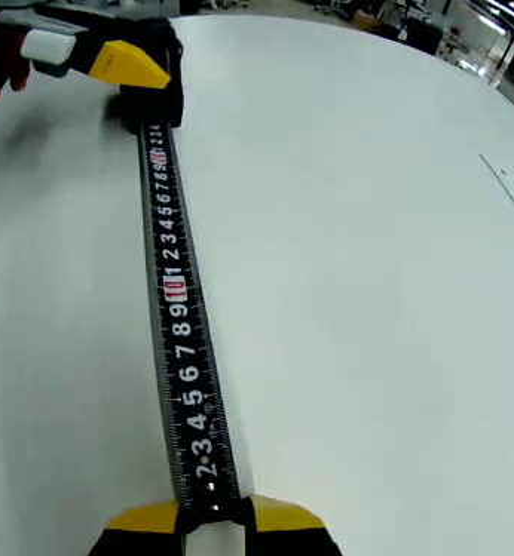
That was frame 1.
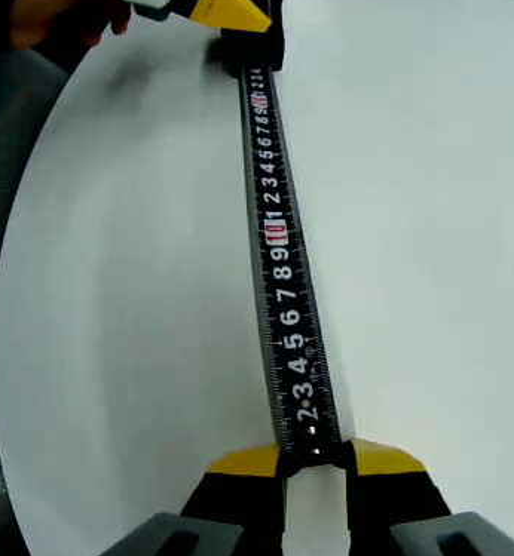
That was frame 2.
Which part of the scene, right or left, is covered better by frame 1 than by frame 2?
Right.
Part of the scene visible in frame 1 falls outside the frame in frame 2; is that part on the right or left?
Right.
